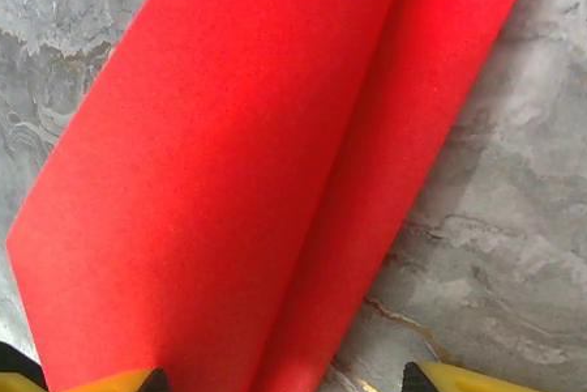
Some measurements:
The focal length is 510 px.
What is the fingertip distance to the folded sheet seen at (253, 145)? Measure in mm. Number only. 45
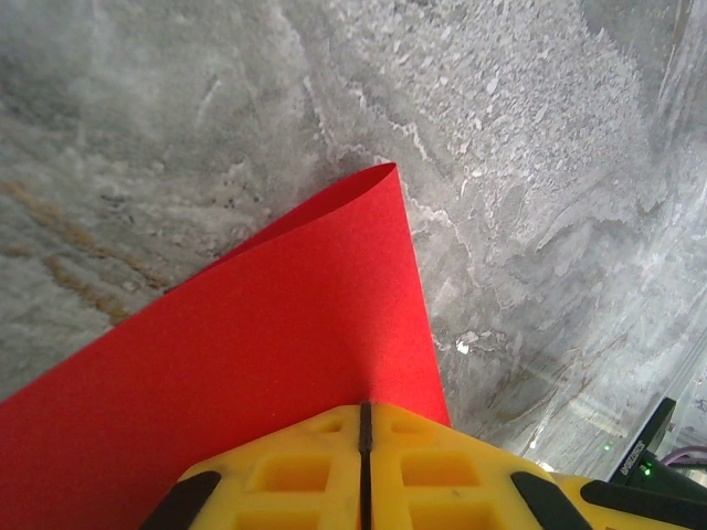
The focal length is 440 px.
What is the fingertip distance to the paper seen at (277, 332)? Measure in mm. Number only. 37
